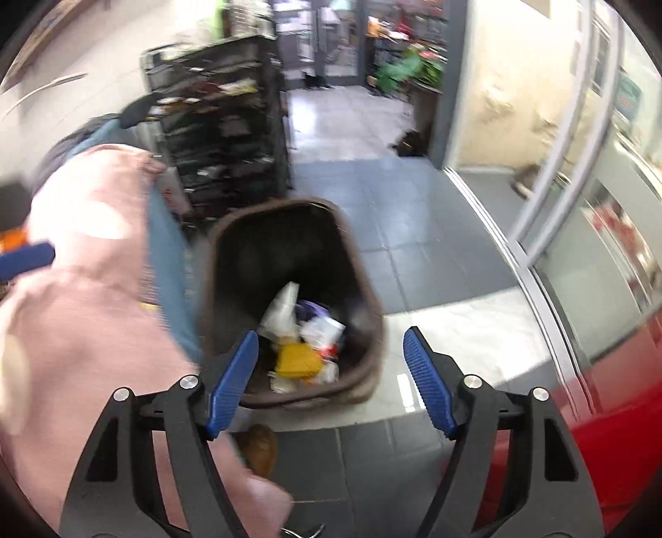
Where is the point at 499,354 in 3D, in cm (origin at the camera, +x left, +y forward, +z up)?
(-59.8, 73.2, -31.0)

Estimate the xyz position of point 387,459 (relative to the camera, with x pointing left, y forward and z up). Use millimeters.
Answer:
(-158, 564, -545)

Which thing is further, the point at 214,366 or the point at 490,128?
the point at 490,128

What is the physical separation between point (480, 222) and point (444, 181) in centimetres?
37.0

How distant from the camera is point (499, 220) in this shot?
44.19 inches

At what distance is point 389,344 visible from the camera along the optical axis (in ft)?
2.606

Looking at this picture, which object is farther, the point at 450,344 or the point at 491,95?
the point at 491,95

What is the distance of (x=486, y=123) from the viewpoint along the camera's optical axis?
1118 mm

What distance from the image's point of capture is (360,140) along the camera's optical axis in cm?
200.4

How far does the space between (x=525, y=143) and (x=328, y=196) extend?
1430 millimetres

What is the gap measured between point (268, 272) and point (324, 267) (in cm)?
11.4

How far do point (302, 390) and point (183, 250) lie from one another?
1.696 feet

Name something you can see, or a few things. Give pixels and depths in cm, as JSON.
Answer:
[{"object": "mask", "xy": [284, 306], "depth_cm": 47.8}, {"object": "black shelf rack", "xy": [223, 137], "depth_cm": 62.2}]

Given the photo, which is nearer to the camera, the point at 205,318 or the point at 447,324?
the point at 205,318

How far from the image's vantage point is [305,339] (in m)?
0.496

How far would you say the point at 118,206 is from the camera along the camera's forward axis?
20.6 centimetres

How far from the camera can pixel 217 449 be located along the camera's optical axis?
0.402ft

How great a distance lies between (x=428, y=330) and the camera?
2.680 ft
